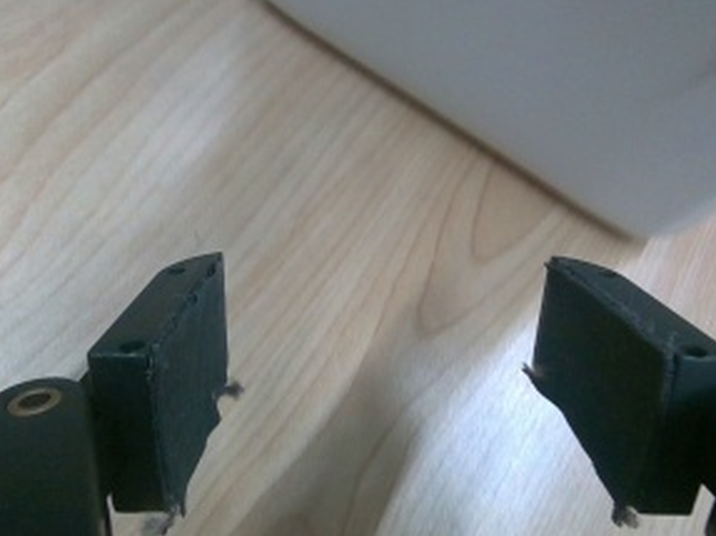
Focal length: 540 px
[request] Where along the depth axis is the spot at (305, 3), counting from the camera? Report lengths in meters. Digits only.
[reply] 0.162
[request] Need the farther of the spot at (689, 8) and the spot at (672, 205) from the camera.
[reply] spot at (672, 205)
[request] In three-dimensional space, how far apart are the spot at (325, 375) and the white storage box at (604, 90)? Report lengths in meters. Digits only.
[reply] 0.094
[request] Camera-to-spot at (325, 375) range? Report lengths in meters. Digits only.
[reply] 0.130
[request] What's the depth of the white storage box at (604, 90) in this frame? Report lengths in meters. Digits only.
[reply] 0.130
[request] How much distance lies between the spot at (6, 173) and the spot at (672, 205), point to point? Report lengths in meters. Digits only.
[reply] 0.171
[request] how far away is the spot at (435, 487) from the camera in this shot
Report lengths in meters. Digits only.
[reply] 0.124
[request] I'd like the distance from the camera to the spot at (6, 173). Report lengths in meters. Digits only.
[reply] 0.134
